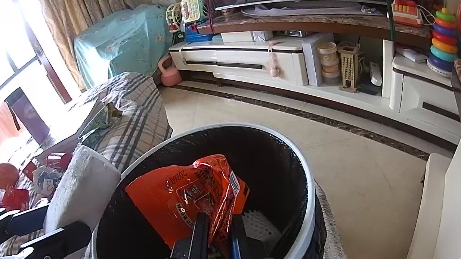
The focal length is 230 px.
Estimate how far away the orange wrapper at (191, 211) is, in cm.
13.4
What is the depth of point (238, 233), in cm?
10.0
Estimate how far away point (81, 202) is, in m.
0.13
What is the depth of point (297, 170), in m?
0.18
